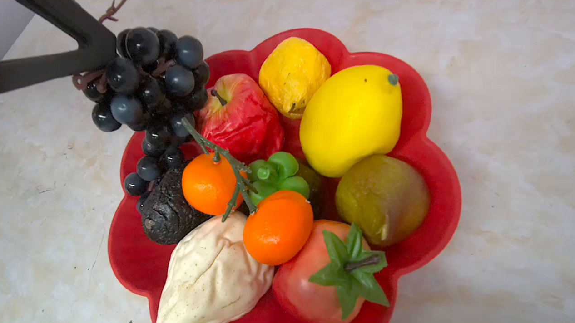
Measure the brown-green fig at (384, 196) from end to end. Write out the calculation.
Actual span ≈ 4.7 cm
Opposite edges: (358, 225), (411, 167)
Apparent span = √((411 - 358)² + (225 - 167)²) = 79 px
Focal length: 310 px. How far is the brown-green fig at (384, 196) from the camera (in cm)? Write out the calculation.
Distance from the camera = focal length × actual span / apparent span = 310 × 4.7 / 79 = 18.4 cm
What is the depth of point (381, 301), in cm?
16.4
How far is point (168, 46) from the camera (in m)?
0.199
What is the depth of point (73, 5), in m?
0.154
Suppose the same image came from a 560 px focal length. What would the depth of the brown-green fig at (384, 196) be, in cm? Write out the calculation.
Distance from the camera = focal length × actual span / apparent span = 560 × 4.7 / 79 = 33.3 cm
